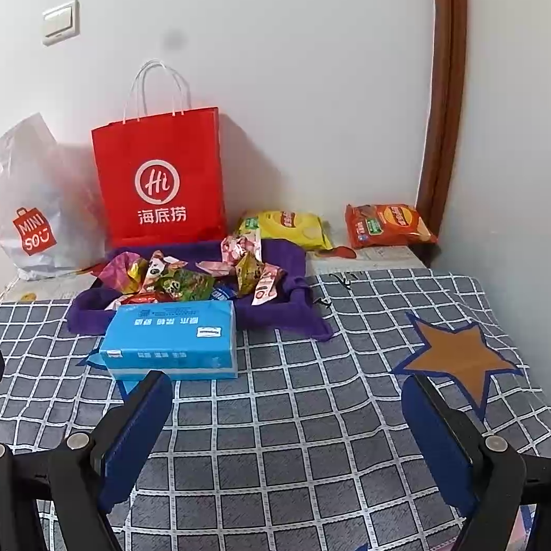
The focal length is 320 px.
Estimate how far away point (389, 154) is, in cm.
65.4
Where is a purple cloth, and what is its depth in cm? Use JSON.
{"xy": [291, 311], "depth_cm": 41.8}
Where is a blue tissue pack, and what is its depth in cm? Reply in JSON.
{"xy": [186, 339], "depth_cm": 33.3}
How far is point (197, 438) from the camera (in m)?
0.286
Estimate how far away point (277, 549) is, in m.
0.203
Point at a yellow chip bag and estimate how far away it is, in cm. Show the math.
Position in the image: (302, 229)
Edge pixels: (245, 216), (326, 235)
Size in the image = √((326 − 245)² + (235 − 216)²) = 83 px
True size ≈ 16.6 cm
Distance = focal length × true size ÷ size in the image = 320 × 16.6 ÷ 83 = 64.0 cm
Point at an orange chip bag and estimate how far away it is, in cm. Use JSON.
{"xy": [372, 224], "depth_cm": 65.2}
